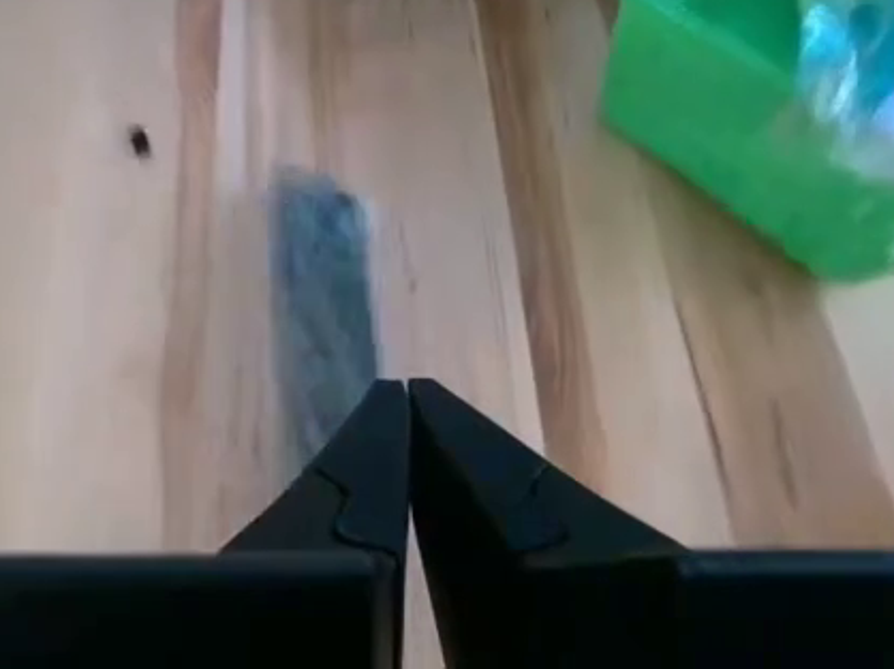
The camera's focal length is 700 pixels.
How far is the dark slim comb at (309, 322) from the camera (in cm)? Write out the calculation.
Actual span ≈ 2.7 cm
Endpoints: (273, 325), (373, 319)
Span in the image = √((373 - 273)² + (325 - 319)²) = 100 px
Distance from the camera = focal length · actual span / span in the image = 700 · 2.7 / 100 = 18.9 cm
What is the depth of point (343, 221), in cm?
20.2
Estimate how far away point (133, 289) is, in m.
0.192
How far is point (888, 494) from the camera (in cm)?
17.7
